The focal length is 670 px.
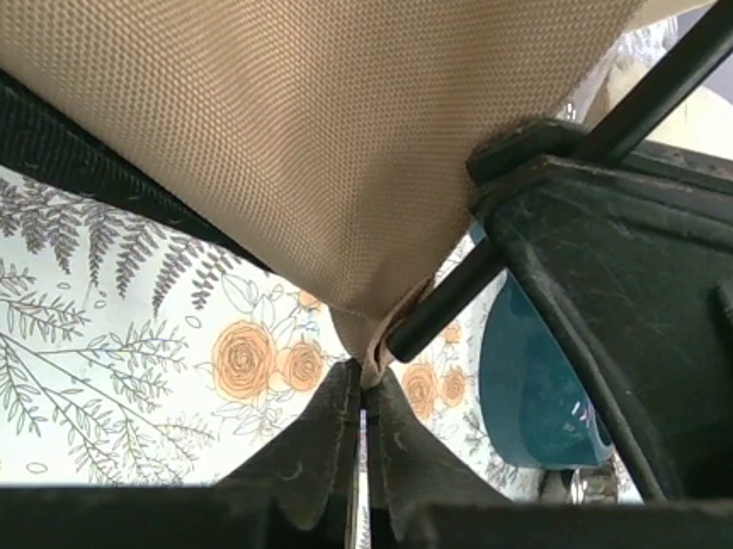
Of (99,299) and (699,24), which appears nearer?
(699,24)

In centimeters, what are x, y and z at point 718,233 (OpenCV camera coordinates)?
(4.6, -0.5, 8.7)

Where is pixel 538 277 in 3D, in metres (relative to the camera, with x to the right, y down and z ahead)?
(0.025, 0.001, 0.096)

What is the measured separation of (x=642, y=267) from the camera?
93 mm

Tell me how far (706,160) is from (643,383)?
3.6 cm

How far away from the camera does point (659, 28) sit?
814 millimetres

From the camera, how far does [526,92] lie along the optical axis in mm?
96

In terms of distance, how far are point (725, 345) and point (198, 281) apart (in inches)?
9.88

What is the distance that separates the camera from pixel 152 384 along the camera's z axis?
291 millimetres

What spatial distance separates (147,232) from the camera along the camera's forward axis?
29.2cm

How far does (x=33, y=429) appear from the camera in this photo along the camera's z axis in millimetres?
253

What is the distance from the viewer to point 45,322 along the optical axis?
25.7 cm

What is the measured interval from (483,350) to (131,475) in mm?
287

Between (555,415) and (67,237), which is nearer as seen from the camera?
(67,237)

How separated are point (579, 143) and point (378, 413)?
2.08 inches

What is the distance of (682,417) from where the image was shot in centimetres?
10.8

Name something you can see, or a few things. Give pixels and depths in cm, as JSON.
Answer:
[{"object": "black pole", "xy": [674, 67], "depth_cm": 8.0}]

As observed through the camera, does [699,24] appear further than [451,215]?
No
